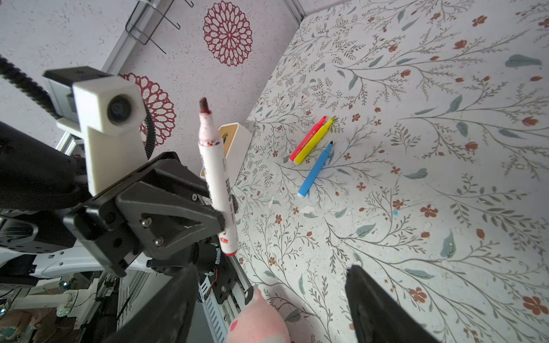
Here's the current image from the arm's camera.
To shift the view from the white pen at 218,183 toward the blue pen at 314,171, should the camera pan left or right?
right
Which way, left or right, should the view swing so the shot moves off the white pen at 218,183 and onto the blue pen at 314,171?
right
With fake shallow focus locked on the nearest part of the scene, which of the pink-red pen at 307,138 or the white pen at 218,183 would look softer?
the pink-red pen
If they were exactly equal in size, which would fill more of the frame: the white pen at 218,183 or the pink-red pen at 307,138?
the white pen
